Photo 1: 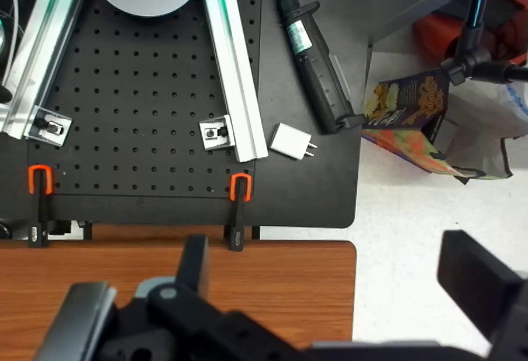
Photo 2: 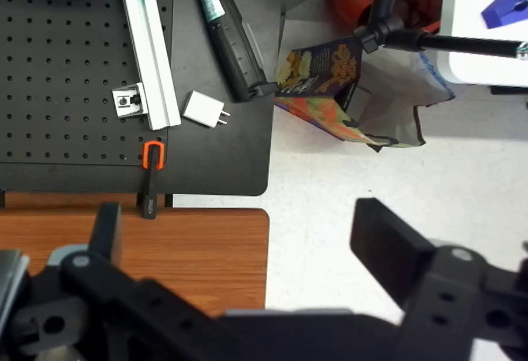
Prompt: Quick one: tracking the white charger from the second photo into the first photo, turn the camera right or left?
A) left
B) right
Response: B

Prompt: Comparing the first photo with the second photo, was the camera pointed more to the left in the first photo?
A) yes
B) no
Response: A

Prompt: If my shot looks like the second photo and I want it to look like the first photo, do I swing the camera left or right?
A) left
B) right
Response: A

